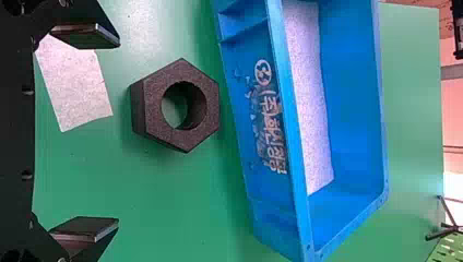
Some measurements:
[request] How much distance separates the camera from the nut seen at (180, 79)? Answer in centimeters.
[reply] 24.0 cm from the camera.
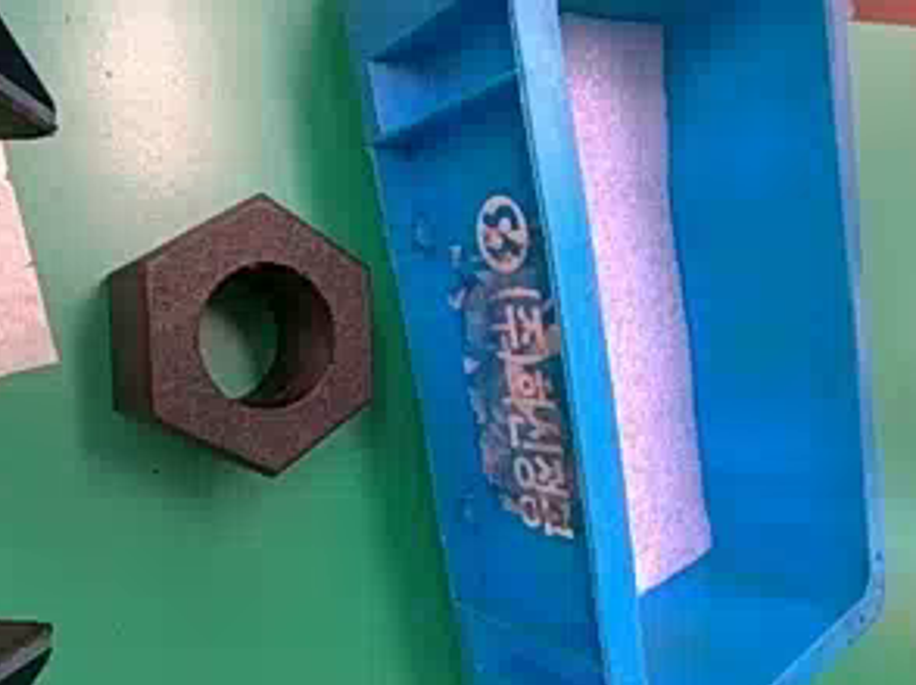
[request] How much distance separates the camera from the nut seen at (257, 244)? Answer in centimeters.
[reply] 22.9 cm from the camera.
